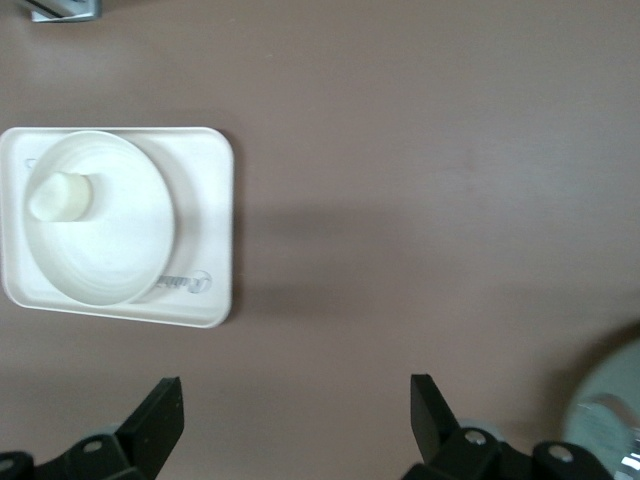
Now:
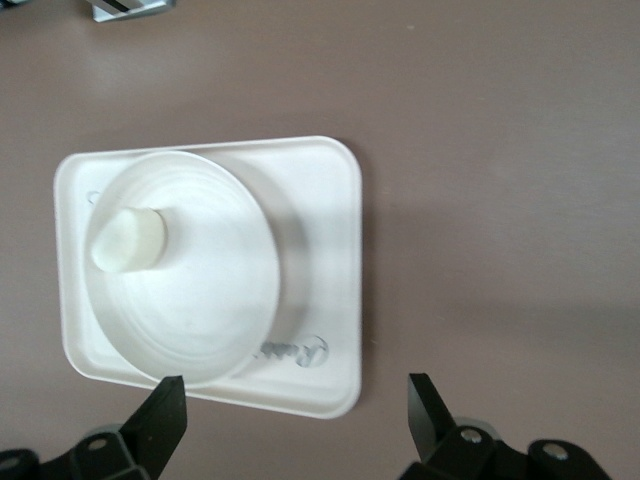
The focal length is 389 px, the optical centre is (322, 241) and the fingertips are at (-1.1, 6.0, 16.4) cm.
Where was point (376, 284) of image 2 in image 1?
[244, 233]
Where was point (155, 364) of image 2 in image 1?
[82, 293]
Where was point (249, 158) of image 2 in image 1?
[156, 140]
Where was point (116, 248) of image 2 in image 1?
[50, 202]
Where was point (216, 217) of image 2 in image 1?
[131, 183]
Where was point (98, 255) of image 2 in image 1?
[35, 208]
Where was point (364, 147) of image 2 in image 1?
[238, 137]
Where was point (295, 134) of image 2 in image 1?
[189, 125]
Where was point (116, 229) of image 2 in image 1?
[50, 188]
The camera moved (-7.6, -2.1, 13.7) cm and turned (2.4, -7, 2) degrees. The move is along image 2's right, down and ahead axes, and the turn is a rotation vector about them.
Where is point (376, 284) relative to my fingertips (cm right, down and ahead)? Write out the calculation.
In image 1: (244, 233)
Lens distortion: small
With the camera's turn undone = (244, 233) rotated by (-2.4, 7, -2) degrees = (293, 251)
Parallax in x = 293 - 376 = -83 px
Pixels from centre = 293 - 322 = -29 px
Depth = (focal length · move right - pixels from centre · move ahead) / parallax = (389 · (-7.6) - (-29) · 13.7) / (-83) = (-2956.4 - (-397.3)) / (-83) = -2559.1 / (-83) = 30.8 cm
Right of the camera = (x - centre x) · depth / focal length = (376 - 322) · 30.8 / 389 = 4.3 cm
Down from the camera = (y - centre y) · depth / focal length = (284 - 241) · 30.8 / 389 = 3.4 cm
From the fingertips = (right, down, depth) - fingertips = (4.3, 3.4, 30.8) - (-1.1, 6.0, 16.4) = (5.4, -2.6, 14.4) cm
If I closed now, would that point be between the fingertips? no
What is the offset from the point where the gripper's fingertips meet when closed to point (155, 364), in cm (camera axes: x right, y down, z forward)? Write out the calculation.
In image 1: (82, 293)
Lens distortion: small
With the camera's turn undone = (82, 293) rotated by (-2.4, 7, -2) degrees = (144, 313)
Parallax in y = 313 - 364 = -51 px
Pixels from centre = 313 - 241 = 72 px
Depth = (focal length · move down - pixels from centre · move ahead) / parallax = (389 · (-2.1) - 72 · 13.7) / (-51) = (-816.9 - 986.4) / (-51) = -1803.3 / (-51) = 35.4 cm
Right of the camera ≈ -15.3 cm
Down from the camera ≈ 11.3 cm
From the fingertips = (right, down, depth) - fingertips = (-15.3, 11.3, 35.4) - (-1.1, 6.0, 16.4) = (-14.2, 5.3, 19.0) cm
If I closed now, would that point be between the fingertips? no
